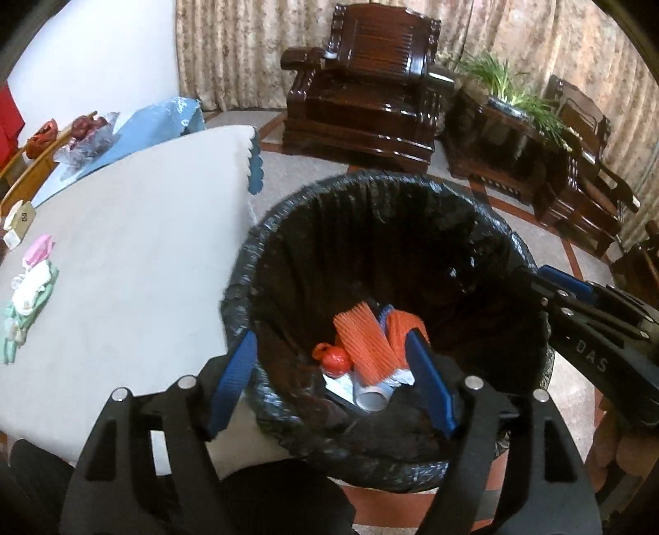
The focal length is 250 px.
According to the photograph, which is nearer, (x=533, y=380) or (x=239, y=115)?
(x=533, y=380)

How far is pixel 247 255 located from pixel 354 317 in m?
0.24

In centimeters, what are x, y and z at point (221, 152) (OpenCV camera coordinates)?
(-20.0, -21.3, 39.3)

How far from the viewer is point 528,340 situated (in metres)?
0.22

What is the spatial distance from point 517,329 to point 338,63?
1.73m

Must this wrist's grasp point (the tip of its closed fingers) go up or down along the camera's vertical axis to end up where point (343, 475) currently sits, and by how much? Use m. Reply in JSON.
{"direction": "down", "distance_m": 0.101}

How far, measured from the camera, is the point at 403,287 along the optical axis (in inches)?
16.05

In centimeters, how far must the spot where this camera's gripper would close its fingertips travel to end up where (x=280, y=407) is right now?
6.9

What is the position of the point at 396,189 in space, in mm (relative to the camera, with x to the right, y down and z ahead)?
(81, -101, 300)

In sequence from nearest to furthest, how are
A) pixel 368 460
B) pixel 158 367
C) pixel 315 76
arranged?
pixel 368 460 → pixel 158 367 → pixel 315 76

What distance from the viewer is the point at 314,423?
15.2cm

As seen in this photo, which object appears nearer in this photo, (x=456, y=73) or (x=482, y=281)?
(x=482, y=281)

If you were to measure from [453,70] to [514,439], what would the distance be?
194.3 centimetres

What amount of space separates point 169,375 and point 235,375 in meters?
0.14

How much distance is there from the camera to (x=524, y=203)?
127.6 cm

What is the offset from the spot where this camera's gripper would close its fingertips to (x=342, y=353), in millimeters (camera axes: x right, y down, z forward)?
(17, 96, 252)

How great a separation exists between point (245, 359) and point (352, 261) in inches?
11.10

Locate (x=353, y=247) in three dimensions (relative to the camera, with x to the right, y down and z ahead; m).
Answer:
(0.030, -0.030, 0.349)

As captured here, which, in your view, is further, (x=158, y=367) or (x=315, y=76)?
(x=315, y=76)

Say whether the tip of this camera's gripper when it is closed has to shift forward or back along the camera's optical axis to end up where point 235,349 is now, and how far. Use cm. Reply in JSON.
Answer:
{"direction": "back", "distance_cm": 3.6}

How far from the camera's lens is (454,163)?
4.249 ft

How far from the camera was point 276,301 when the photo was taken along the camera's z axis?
0.841 feet

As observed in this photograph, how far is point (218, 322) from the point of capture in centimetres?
21.0

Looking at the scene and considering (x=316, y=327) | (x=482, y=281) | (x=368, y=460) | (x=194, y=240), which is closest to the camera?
(x=368, y=460)

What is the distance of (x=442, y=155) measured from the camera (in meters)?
1.47

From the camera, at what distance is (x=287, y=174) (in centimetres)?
119.6

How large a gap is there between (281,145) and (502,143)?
1697 millimetres
